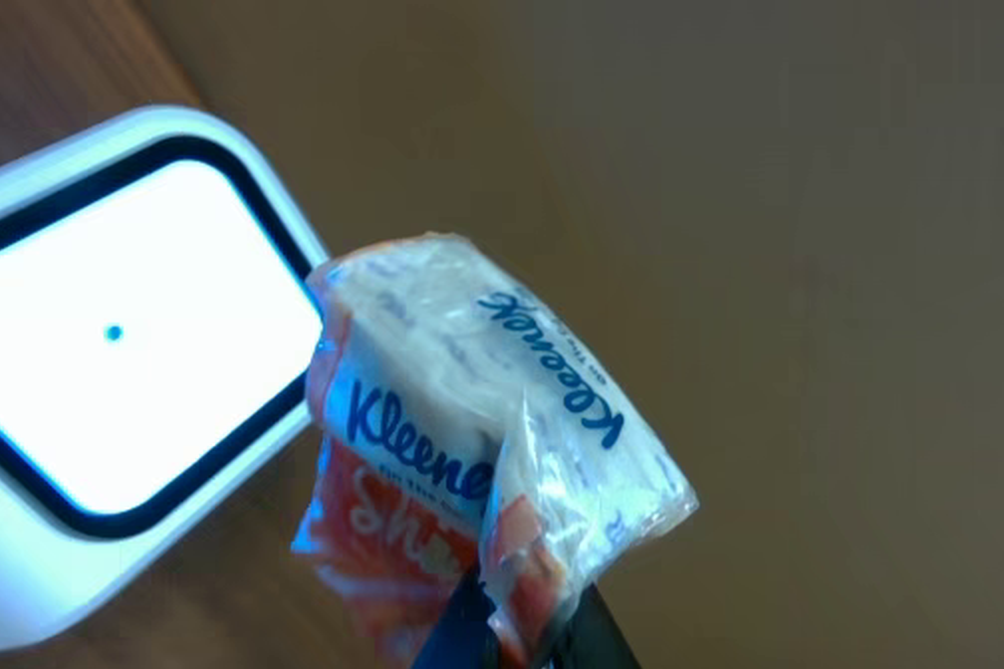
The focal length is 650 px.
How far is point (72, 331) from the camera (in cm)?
14.3
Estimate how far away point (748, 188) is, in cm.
21.2
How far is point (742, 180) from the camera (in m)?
0.211
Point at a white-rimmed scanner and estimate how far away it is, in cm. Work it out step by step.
Location: (110, 321)
Opposite edges: (110, 122), (110, 596)
Size in pixels = 596 - 122 = 474 px
Physical size ≈ 11.2 cm
Depth = focal length × physical size / size in pixels = 650 × 11.2 / 474 = 15.4 cm
